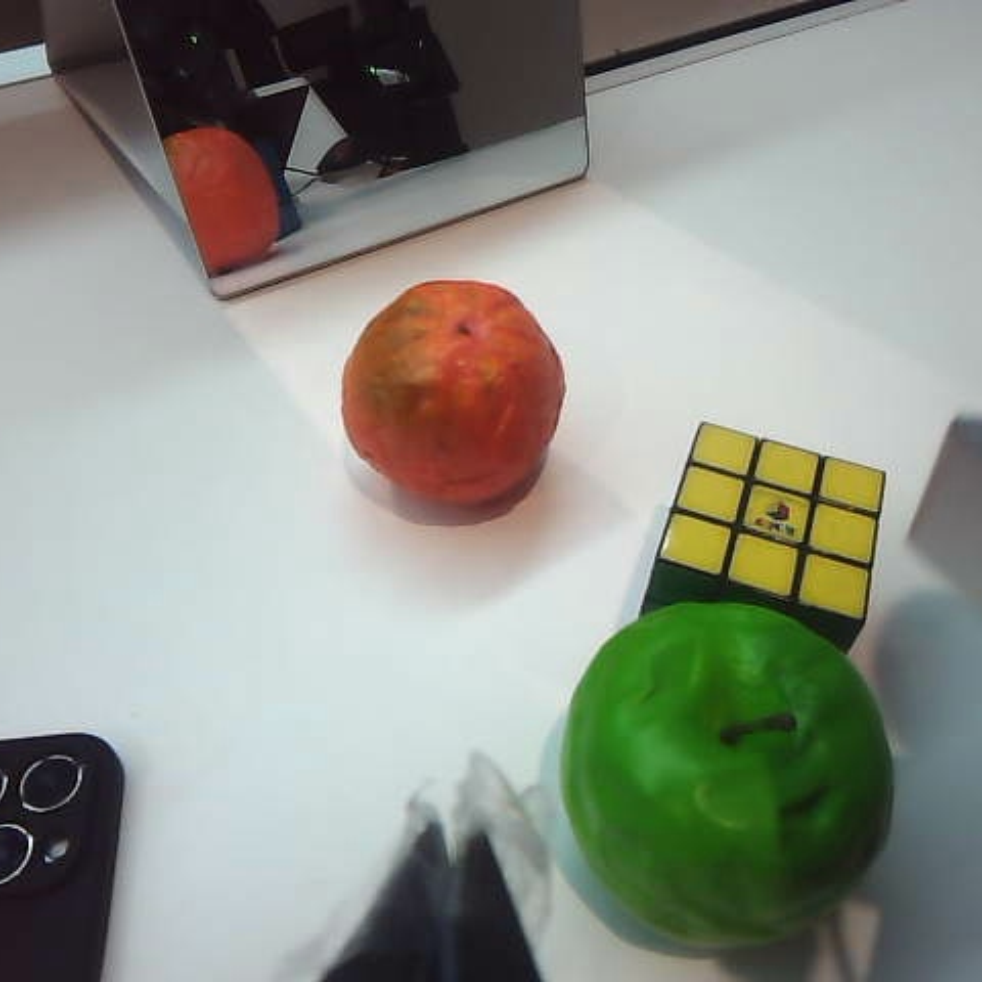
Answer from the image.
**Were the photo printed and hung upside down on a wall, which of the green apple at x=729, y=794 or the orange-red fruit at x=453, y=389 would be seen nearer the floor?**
the orange-red fruit

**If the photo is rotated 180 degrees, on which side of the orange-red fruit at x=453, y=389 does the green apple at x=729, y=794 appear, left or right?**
left

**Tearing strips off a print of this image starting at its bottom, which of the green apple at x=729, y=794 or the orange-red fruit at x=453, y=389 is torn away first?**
the green apple

